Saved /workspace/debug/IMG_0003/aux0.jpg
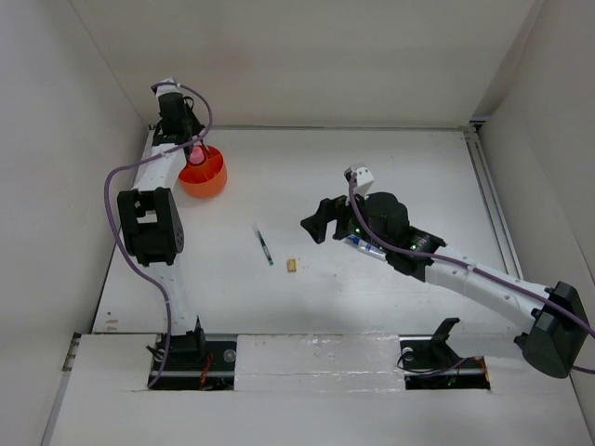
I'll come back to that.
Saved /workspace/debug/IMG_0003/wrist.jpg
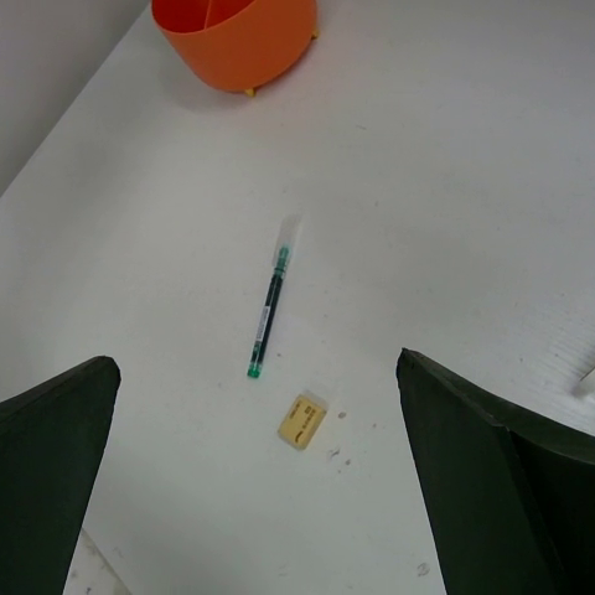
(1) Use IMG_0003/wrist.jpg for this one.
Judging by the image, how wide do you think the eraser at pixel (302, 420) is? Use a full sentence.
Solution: Width-wise, the eraser at pixel (302, 420) comes in at 0.9 in.
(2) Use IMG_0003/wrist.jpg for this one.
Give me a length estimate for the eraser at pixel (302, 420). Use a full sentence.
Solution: Based on the photo, the length of the eraser at pixel (302, 420) is estimated at 1.5 in.
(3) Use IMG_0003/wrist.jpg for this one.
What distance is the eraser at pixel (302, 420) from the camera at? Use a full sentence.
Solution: The camera's distance to the eraser at pixel (302, 420) comes out to 13.9 in.
